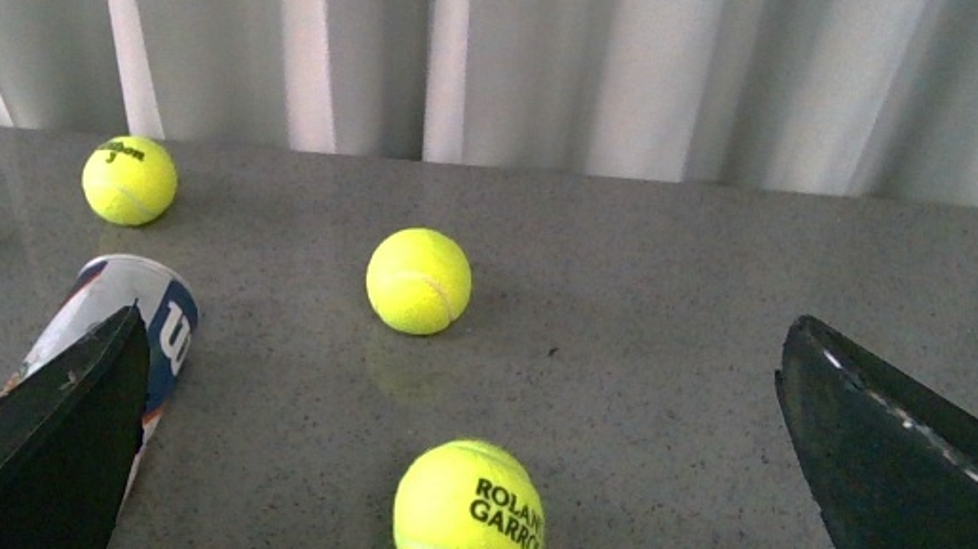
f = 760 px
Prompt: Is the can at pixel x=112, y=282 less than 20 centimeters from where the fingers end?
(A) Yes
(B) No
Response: B

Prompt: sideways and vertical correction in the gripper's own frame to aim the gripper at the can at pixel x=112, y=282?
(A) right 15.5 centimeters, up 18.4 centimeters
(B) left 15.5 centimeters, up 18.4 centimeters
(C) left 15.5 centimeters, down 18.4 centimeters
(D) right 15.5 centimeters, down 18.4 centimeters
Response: C

